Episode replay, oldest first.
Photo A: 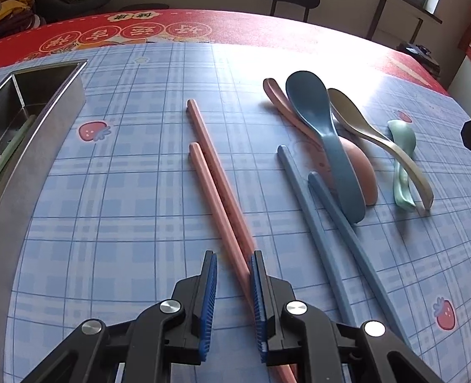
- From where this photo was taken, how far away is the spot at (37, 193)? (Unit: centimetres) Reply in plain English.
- Close to 13.5 centimetres.
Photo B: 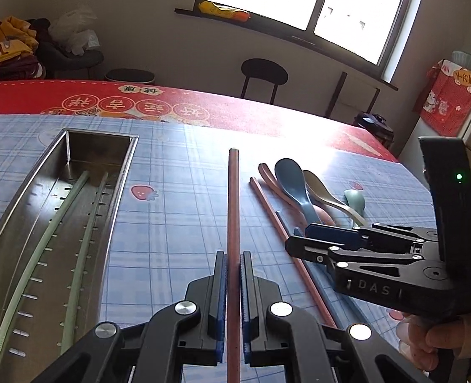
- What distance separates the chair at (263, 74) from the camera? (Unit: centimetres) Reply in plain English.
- It's about 121.3 centimetres away.
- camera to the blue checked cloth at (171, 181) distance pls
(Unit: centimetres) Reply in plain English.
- I'd estimate 29.4 centimetres.
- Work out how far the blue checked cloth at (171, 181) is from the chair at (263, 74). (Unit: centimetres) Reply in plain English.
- My estimate is 110.9 centimetres.
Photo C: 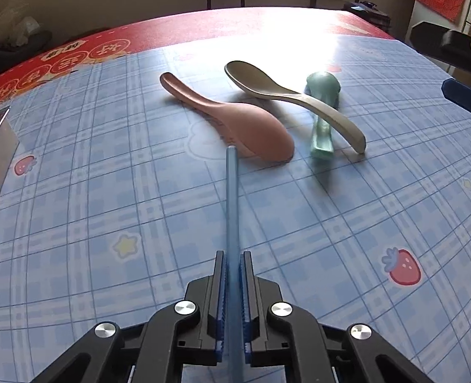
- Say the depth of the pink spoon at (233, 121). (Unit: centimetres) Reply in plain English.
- It's roughly 17.8 centimetres from the lens.
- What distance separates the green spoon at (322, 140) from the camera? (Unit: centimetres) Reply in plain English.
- Estimated at 17.5 centimetres.
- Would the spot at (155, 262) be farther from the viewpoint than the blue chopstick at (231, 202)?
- No
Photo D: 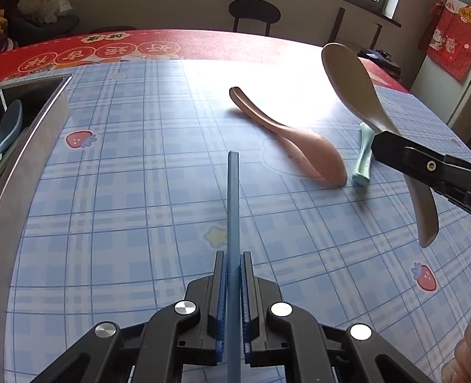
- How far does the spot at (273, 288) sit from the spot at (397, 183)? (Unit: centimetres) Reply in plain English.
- Just about 20.7 centimetres.
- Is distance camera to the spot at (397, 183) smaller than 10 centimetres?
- No
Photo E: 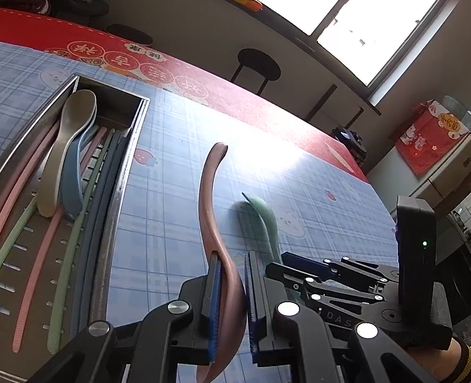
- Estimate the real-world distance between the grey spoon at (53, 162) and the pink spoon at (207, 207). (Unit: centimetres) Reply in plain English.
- They're about 13.3 centimetres apart.
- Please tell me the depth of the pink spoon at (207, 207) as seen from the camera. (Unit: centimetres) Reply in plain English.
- Maybe 13.8 centimetres.
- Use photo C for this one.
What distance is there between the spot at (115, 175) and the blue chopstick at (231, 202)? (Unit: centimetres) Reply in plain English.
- Around 8.4 centimetres.
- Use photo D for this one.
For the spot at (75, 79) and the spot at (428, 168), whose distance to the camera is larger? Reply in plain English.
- The spot at (75, 79) is the more distant one.
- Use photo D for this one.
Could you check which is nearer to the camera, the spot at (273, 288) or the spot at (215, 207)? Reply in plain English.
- Going with the spot at (273, 288).
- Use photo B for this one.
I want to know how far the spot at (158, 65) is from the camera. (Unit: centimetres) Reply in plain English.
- Somewhere near 112.1 centimetres.
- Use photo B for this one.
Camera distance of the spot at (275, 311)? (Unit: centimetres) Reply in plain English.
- Close to 7.7 centimetres.
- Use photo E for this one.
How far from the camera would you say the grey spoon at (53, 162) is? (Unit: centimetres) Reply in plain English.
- It's roughly 16.4 centimetres from the lens.
